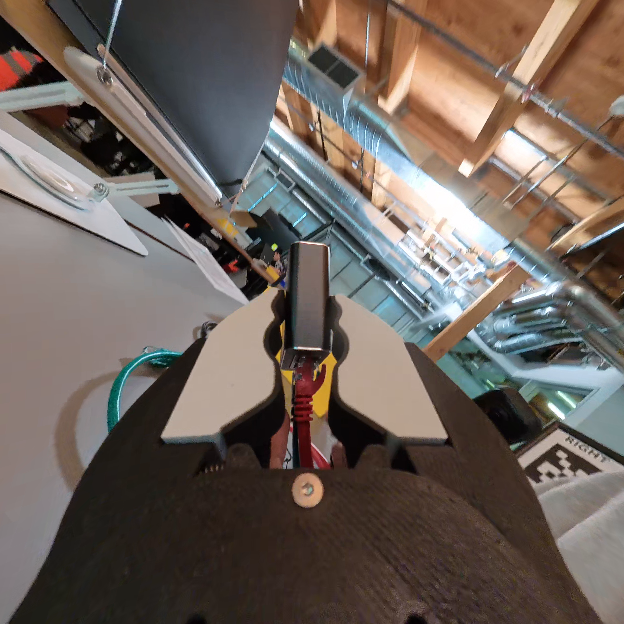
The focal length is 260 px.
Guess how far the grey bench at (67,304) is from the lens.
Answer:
20.4cm
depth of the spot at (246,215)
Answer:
274.6cm
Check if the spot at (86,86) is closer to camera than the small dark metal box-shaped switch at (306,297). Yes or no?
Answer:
No
